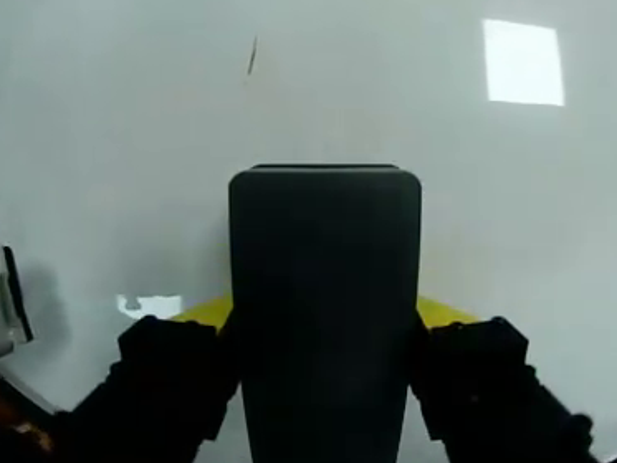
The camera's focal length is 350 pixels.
<question>Can you tell if the point at (x=110, y=128) is closer to the camera than the point at (x=462, y=19)? Return a boolean.</question>
<answer>false</answer>
<question>the depth at the eraser at pixel (x=325, y=268)? No need to be exact.</question>
<answer>0.09 meters</answer>
<question>Based on this photo, what's the distance between the point at (x=110, y=162) and the eraser at pixel (x=325, y=268)? No need to be exact.</question>
<answer>0.13 meters</answer>
<question>Which one's nearer, the point at (x=483, y=48) or the point at (x=33, y=124)?</question>
<answer>the point at (x=483, y=48)</answer>
<question>The point at (x=401, y=139) and the point at (x=42, y=253): which one is nearer to the camera?</question>
<answer>the point at (x=401, y=139)</answer>
<question>the camera and the point at (x=110, y=162) less than 0.37 meters apart? Return a boolean.</question>
<answer>true</answer>
<question>Please compute the straight-line distance between the point at (x=33, y=124) and the point at (x=462, y=19). No need to be exact.</question>
<answer>0.25 meters</answer>
